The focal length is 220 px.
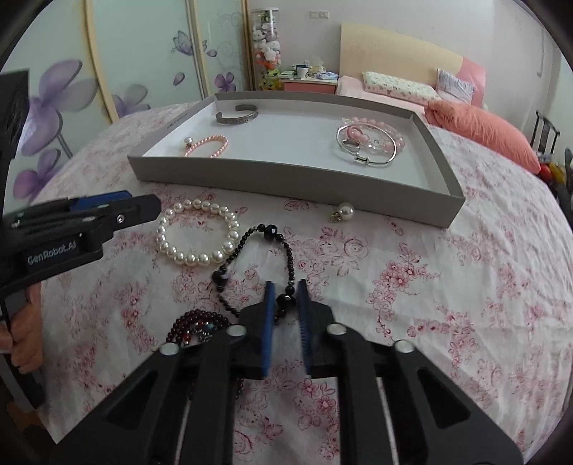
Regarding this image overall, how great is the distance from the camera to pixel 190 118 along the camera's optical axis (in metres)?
0.276

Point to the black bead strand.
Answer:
(251,233)

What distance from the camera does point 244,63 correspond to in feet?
5.366

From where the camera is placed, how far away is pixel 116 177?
0.747ft

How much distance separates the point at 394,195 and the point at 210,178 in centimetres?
15.1

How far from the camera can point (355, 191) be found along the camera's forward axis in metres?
0.153

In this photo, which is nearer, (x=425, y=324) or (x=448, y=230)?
(x=425, y=324)

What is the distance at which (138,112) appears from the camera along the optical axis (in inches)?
17.36

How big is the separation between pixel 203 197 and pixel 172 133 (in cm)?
14.5

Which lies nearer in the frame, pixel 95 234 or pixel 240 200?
pixel 95 234

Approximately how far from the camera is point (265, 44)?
142.0 cm

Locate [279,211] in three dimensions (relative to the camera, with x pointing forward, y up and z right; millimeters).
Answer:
(171, 16, -5)

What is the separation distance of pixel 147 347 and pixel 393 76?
2270 mm

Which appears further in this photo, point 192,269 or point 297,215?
point 297,215

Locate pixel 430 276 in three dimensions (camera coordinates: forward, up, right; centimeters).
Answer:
(12.9, -3.1, 10.1)

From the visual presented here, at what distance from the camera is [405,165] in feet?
0.688

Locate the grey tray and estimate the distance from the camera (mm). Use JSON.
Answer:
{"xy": [444, 211], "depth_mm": 140}

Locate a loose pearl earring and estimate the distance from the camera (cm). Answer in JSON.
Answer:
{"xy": [344, 212], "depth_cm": 15.9}

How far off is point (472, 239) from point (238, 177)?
214 mm

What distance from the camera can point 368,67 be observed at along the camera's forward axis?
1.472 meters
